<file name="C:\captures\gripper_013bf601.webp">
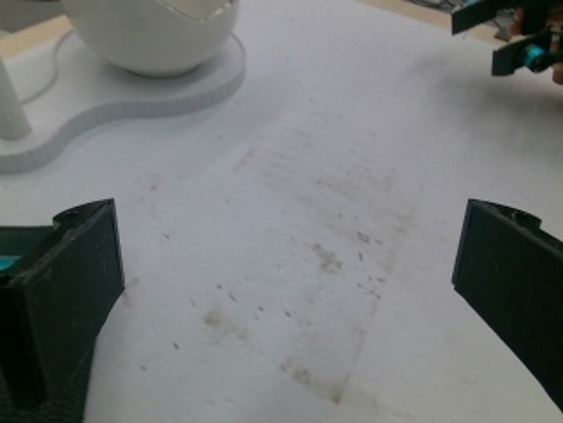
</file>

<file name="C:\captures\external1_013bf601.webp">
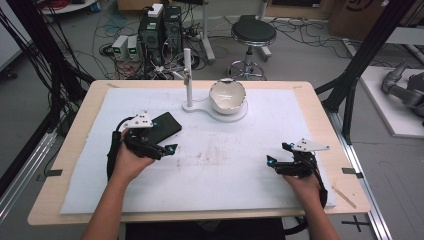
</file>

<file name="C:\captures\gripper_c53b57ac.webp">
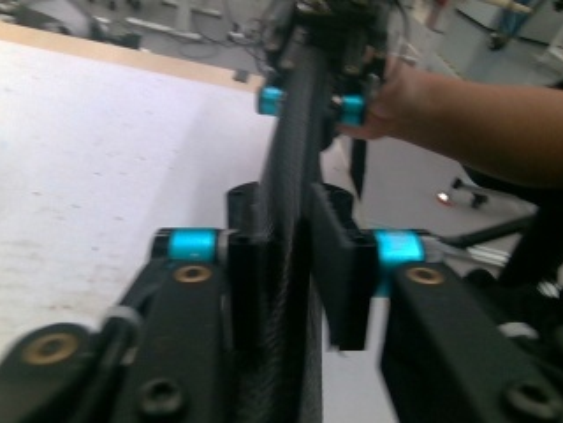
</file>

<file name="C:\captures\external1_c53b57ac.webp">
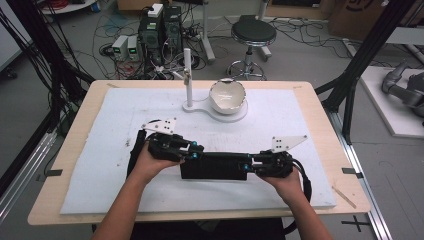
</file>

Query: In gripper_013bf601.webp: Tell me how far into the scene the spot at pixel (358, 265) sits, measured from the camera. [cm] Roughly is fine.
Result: 23
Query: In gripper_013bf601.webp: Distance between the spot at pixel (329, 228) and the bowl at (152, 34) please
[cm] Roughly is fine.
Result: 18
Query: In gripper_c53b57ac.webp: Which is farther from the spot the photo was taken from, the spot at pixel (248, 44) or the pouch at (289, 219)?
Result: spot at pixel (248, 44)
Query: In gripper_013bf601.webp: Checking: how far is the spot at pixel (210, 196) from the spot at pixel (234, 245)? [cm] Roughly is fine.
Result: 4
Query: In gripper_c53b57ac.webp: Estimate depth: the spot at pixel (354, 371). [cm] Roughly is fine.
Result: 22
